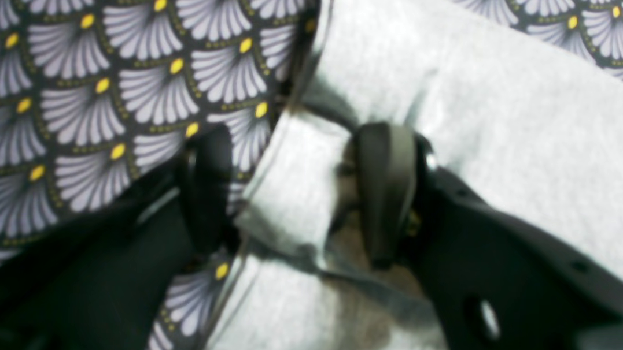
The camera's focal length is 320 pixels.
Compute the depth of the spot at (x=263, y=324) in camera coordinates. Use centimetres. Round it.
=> I'd estimate 11 centimetres.
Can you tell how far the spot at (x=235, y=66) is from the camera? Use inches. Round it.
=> Maybe 4 inches.
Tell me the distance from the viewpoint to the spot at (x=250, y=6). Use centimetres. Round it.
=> It's 12 centimetres away.
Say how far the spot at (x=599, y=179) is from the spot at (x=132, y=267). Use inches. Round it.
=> I get 6 inches.
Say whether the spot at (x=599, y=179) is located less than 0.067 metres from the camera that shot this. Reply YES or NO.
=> NO
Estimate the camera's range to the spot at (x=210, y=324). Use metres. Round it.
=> I'd say 0.11 metres.
